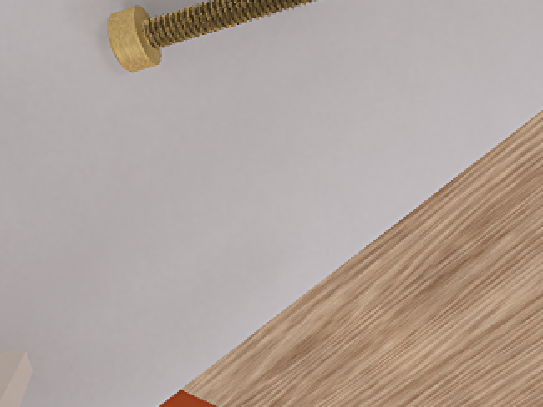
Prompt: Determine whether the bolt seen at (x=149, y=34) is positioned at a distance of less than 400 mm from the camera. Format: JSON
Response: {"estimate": true}

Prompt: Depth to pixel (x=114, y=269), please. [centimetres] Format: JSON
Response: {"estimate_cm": 31.0}

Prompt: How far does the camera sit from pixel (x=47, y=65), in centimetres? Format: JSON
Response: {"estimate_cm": 25.3}

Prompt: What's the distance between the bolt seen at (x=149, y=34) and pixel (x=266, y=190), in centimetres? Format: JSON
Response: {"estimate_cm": 7.9}

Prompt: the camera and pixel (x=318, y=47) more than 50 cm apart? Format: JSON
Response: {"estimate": false}

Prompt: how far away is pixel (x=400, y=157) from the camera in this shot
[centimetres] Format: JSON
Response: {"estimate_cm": 27.2}

